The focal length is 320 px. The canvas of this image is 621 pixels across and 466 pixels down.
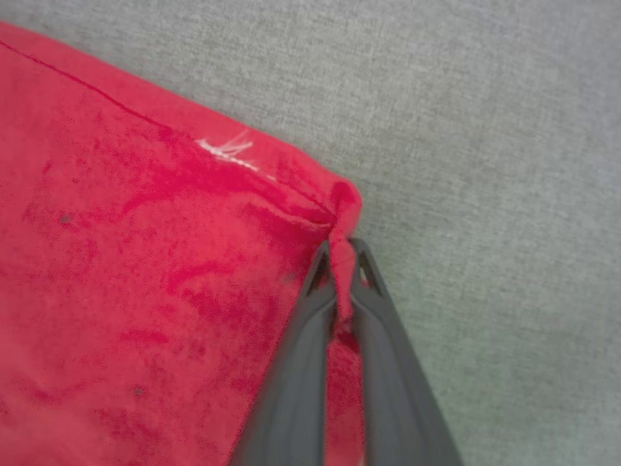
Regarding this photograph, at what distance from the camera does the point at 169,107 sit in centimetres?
10.6

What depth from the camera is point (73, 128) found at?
10.8 centimetres

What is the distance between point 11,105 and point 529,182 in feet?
0.595

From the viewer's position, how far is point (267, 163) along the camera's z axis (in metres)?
0.104

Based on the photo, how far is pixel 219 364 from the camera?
0.109m

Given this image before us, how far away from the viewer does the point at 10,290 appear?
109mm

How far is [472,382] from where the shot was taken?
4.44 inches

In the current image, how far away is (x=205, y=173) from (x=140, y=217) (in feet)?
0.085

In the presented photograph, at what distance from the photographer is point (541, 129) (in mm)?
111

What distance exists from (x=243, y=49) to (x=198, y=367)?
11.0 centimetres

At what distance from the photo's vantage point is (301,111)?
0.363 feet

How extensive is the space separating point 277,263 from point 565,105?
0.410 feet

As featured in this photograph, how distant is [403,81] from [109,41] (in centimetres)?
10.3

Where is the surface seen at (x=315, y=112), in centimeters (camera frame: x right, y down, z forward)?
(0.2, -4.2, 11.1)

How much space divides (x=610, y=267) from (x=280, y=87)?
14.4cm

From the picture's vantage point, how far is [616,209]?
11.2cm

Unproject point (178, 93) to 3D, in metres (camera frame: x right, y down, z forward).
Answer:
(-0.044, -0.047, 0.110)

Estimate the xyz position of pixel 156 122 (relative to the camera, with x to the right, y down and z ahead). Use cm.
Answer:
(-5.0, -3.6, 10.6)
